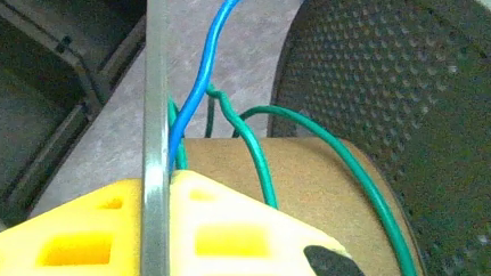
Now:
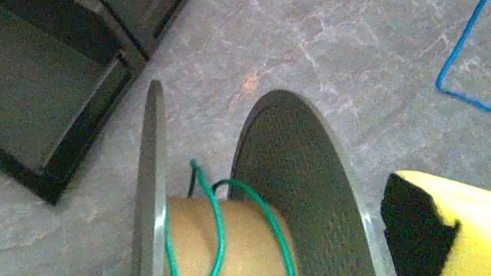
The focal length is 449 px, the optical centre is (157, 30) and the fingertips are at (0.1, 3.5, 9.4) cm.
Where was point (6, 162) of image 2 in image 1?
out of view
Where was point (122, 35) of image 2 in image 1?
[87, 86]
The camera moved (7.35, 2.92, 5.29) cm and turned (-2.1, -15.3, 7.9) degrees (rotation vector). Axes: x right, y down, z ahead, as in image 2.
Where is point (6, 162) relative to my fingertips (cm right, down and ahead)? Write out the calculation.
Same point in image 1: out of view, so can't triangulate
Depth ≈ 25.9 cm
Right of the camera = (x − centre x) × depth / focal length = (6 − 157) × 25.9 / 449 = -8.7 cm
Down from the camera = (y − centre y) × depth / focal length = (162 − 30) × 25.9 / 449 = 7.6 cm
Offset = (right, down, depth) − fingertips = (-8.7, 7.6, 25.9) − (0.1, 3.5, 9.4) = (-8.8, 4.1, 16.5) cm
Between the fingers? no
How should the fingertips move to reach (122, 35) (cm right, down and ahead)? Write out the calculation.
Same point in image 1: (87, 86)
Lens distortion: small
Corrected for the turn = (87, 86) rotated by (2.1, 15.3, -7.9) degrees = (215, 70)
Shift in x = 215 − 122 = 93 px
Pixels from centre = 215 − 157 = 58 px
Depth = (focal length × move right − pixels from centre × move ahead) / shift = (449 × 7.35 − 58 × 5.29) / 93 = (3300.15 − 306.82) / 93 = 2993.33 / 93 = 32.2 cm
Right of the camera = (x − centre x) × depth / focal length = (122 − 157) × 32.2 / 449 = -2.5 cm
Down from the camera = (y − centre y) × depth / focal length = (35 − 30) × 32.2 / 449 = 0.4 cm
Offset = (right, down, depth) − fingertips = (-2.5, 0.4, 32.2) − (0.1, 3.5, 9.4) = (-2.6, -3.1, 22.8) cm
Between the fingers? no
